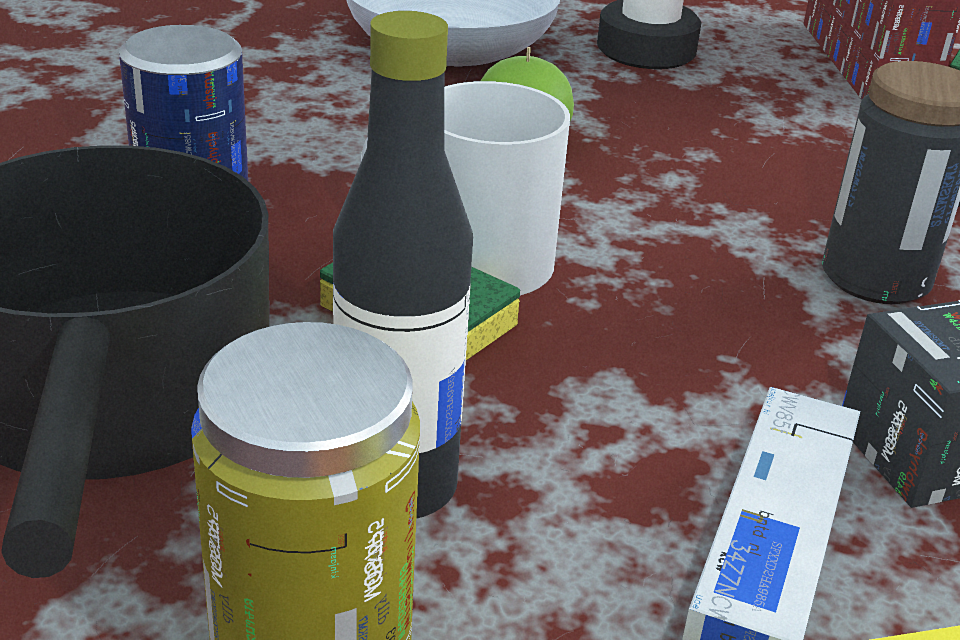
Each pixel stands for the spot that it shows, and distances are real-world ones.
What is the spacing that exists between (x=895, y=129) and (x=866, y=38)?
354mm

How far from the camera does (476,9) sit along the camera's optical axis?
112.8 cm

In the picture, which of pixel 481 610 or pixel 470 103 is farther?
pixel 470 103

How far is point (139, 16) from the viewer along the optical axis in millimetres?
1103

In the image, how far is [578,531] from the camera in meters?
0.587

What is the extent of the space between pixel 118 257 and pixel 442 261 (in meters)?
0.278

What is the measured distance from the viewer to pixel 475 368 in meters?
0.691

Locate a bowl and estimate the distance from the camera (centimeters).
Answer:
(473, 13), 112.7 centimeters

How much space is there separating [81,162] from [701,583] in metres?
0.401

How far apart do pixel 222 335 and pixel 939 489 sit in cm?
35.7

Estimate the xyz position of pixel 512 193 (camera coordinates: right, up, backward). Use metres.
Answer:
(0.019, 0.072, -0.713)

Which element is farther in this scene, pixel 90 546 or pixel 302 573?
pixel 90 546

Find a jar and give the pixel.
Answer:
(307, 486)

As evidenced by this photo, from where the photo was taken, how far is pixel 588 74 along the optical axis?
1053 mm

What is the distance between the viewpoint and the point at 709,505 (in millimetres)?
607

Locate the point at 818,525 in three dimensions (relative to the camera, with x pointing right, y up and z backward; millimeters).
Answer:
(148, -90, -545)

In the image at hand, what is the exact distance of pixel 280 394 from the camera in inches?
16.60

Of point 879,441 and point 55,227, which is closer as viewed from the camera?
point 879,441

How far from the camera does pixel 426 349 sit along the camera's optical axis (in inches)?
21.03
